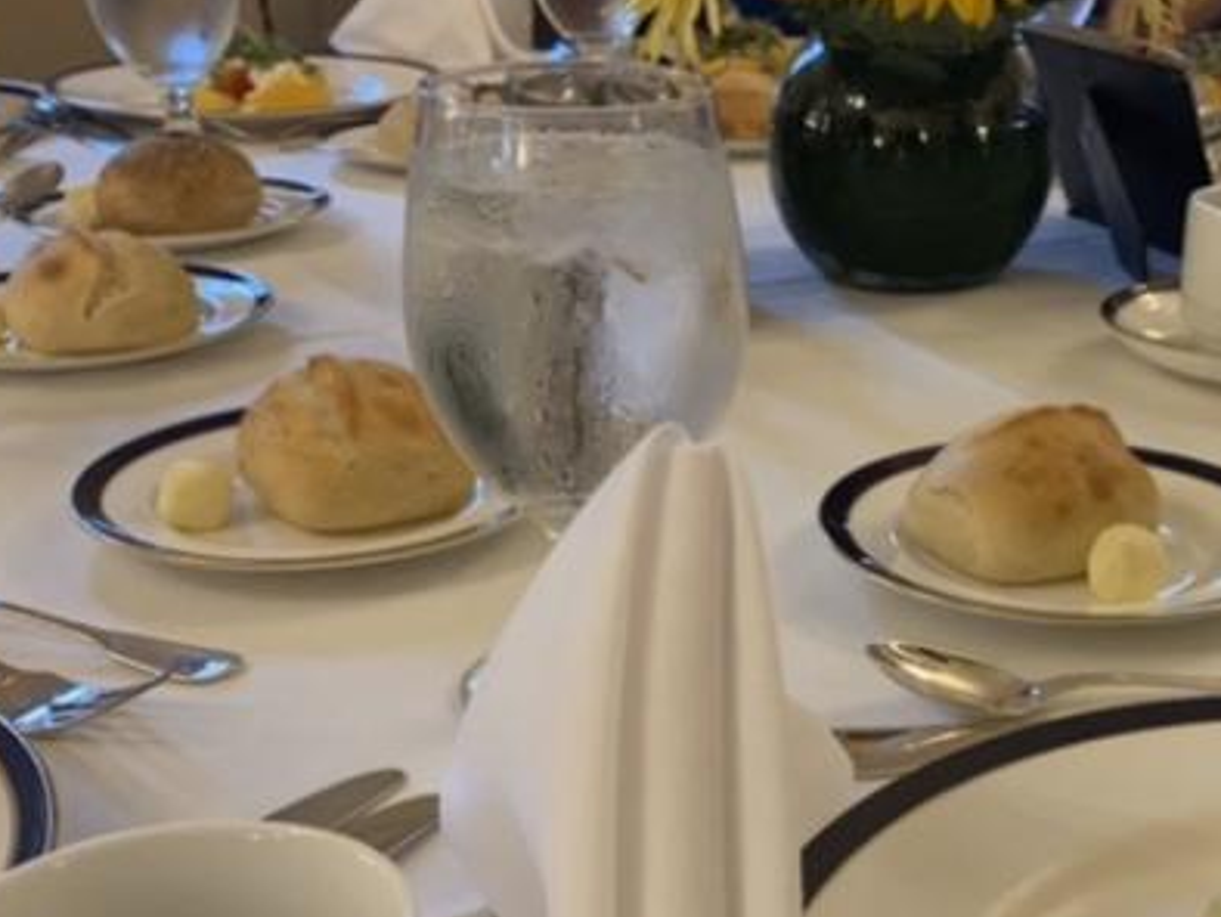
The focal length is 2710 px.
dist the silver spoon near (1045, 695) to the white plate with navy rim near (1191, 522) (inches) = 4.9
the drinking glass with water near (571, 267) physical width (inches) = 3.3
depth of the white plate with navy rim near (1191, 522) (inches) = 31.7
